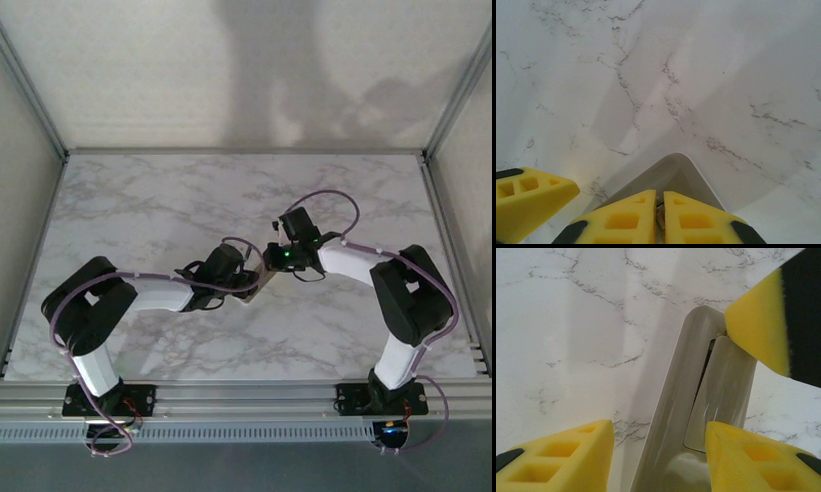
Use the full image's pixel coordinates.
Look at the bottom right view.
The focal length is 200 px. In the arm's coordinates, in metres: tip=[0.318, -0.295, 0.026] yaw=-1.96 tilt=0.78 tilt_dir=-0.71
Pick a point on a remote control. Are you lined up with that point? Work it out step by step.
Remote control: pixel (673, 401)
Where the gripper would land if lowered straight down: (659, 431)
Error right in the image ≈ 0.005 m
Error up in the image ≈ 0.014 m
Image right, in the arm's axes = (cos(yaw), sin(yaw)) = (cos(-1.96), sin(-1.96)) = (-0.379, -0.925)
Image up, in the arm's axes = (-sin(yaw), cos(yaw)) = (0.925, -0.379)
Move = error right · image right + error up · image up = 0.005 · (-0.379, -0.925) + 0.014 · (0.925, -0.379) = (0.011, -0.010) m
Target = tip + move = (0.318, -0.295) + (0.011, -0.010) = (0.329, -0.305) m
Distance to move = √(0.011² + (-0.010)²) = 0.015 m
Lined up (within 0.02 m)? 0.015 < 0.02, so yes
